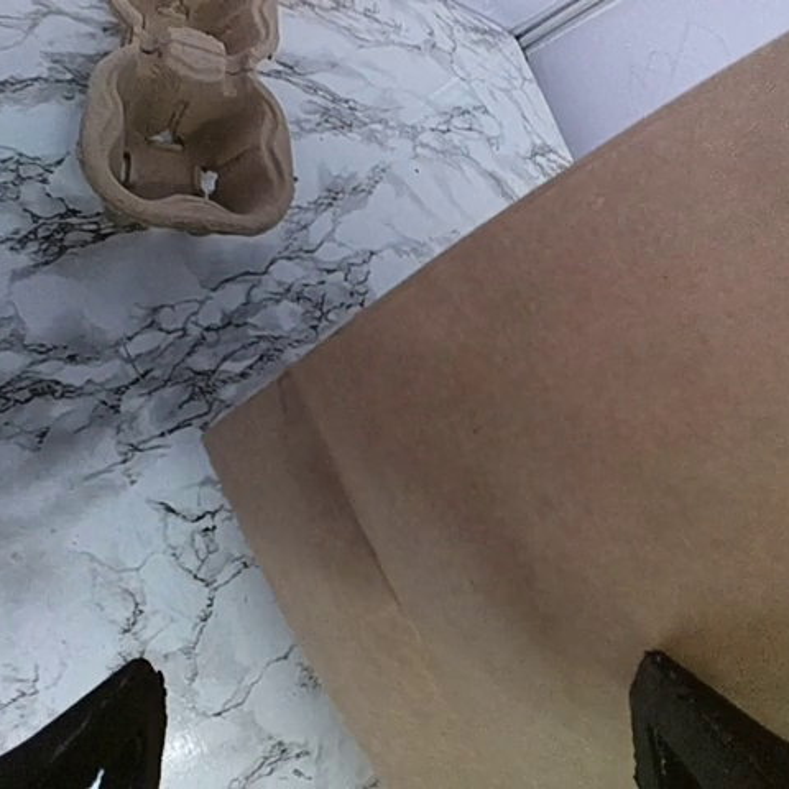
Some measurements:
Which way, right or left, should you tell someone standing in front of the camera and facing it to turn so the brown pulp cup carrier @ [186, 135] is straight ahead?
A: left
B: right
B

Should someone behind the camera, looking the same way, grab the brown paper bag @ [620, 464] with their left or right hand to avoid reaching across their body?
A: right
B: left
A

